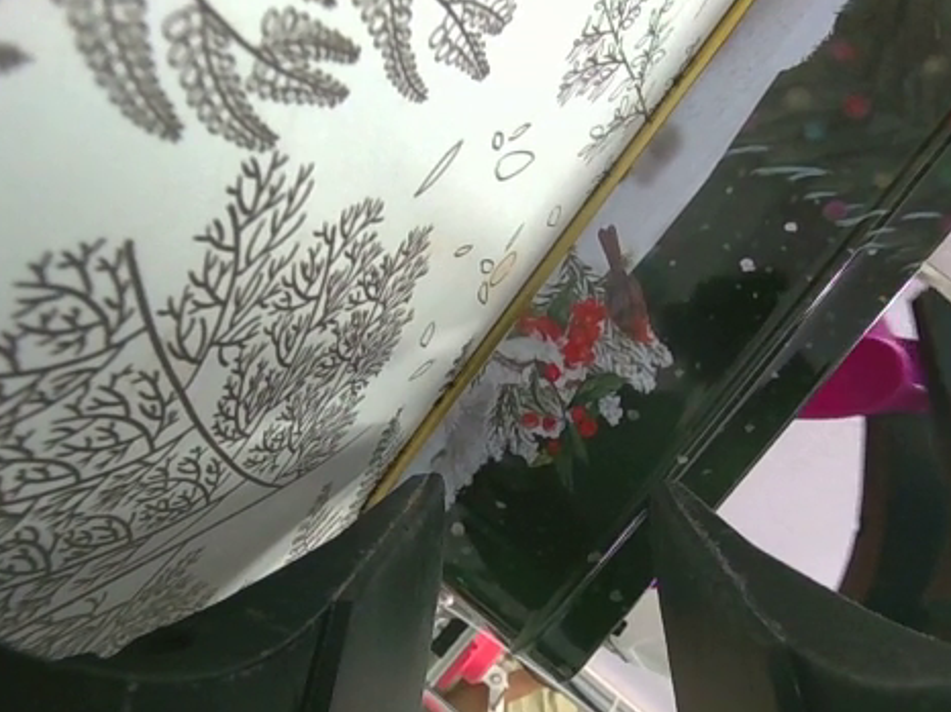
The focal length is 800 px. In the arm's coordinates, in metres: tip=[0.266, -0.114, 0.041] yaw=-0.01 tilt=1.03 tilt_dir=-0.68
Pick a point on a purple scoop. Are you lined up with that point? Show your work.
Purple scoop: at (880, 378)
Where the gripper would land, going straight down: (426, 401)
Offset right in the picture ~ 0.100 m
Offset up in the picture ~ -0.117 m (measured parallel to the ground, though from here the point appears above the landing spot)
Picture right, in the arm's axes = (cos(yaw), sin(yaw)) = (cos(-0.01), sin(-0.01)) = (1.000, -0.010)
Picture up, in the arm's axes = (-sin(yaw), cos(yaw)) = (0.010, 1.000)
Move = offset right * picture right + offset up * picture up = 0.100 * (1.000, -0.010) + (-0.117) * (0.010, 1.000) = (0.099, -0.118) m
New position = tip + move = (0.266, -0.114) + (0.099, -0.118) = (0.365, -0.232) m
Distance to move = sqrt(0.099**2 + (-0.118)**2) = 0.154 m
Lined up (within 0.02 m)? 0.154 >= 0.02, so no
